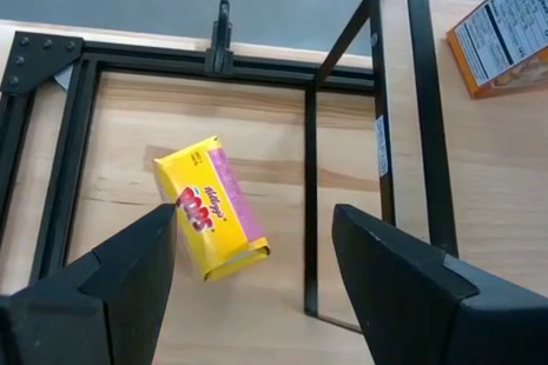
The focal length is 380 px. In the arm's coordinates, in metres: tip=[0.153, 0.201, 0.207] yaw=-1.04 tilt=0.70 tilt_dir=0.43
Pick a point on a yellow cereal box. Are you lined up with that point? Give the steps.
Yellow cereal box: at (197, 183)
Spot straight below the gripper: (229, 255)
Error right in the image: about -0.018 m
Error up in the image: about 0.039 m
Image right, in the arm's axes = (cos(yaw), sin(yaw)) = (cos(-1.04), sin(-1.04)) = (0.506, -0.862)
Image up, in the arm's axes = (-sin(yaw), cos(yaw)) = (0.862, 0.506)
Move = error right * image right + error up * image up = -0.018 * (0.506, -0.862) + 0.039 * (0.862, 0.506) = (0.025, 0.035) m
Target = tip + move = (0.153, 0.201) + (0.025, 0.035) = (0.178, 0.236) m
Length of the move = sqrt(0.025^2 + 0.035^2) = 0.043 m
Lined up (within 0.02 m)? 0.043 >= 0.02, so no
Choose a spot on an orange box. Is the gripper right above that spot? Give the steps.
Orange box: at (525, 41)
Spot straight below the gripper: (229, 255)
Error right in the image: about 0.131 m
Error up in the image: about 0.090 m
Image right, in the arm's axes = (cos(yaw), sin(yaw)) = (cos(-1.04), sin(-1.04)) = (0.506, -0.862)
Image up, in the arm's axes = (-sin(yaw), cos(yaw)) = (0.862, 0.506)
Move = error right * image right + error up * image up = 0.131 * (0.506, -0.862) + 0.090 * (0.862, 0.506) = (0.144, -0.067) m
Target = tip + move = (0.153, 0.201) + (0.144, -0.067) = (0.297, 0.134) m
Length of the move = sqrt(0.144^2 + (-0.067)^2) = 0.159 m
Lined up (within 0.02 m)? 0.159 >= 0.02, so no
